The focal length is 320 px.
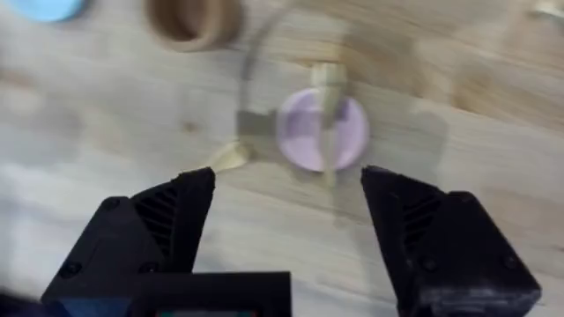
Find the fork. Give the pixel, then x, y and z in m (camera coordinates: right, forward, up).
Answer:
(329, 114), at (0.039, 0.291, 0.035)

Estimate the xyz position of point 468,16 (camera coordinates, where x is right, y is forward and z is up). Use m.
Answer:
(0.148, 0.262, 0.112)

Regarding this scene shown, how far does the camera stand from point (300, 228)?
344 mm

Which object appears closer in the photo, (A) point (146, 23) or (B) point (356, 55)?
(A) point (146, 23)

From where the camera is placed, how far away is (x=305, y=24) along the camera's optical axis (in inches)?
10.84

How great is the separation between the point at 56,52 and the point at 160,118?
0.113 meters

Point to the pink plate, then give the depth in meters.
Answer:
[303,132], 0.302 meters

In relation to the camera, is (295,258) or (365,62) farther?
(295,258)

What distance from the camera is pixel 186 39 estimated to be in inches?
9.68

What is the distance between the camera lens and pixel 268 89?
297 millimetres

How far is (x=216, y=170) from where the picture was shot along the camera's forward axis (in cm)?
32.5

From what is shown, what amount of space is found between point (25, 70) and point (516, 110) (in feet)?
1.506

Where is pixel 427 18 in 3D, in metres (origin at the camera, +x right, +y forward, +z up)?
(0.117, 0.265, 0.111)

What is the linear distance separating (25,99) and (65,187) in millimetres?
100

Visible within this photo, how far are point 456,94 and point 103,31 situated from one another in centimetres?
32.2

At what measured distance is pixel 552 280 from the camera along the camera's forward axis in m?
0.331

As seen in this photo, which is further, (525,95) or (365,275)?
(365,275)

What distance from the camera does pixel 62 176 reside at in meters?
0.353

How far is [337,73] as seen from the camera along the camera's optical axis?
0.281m
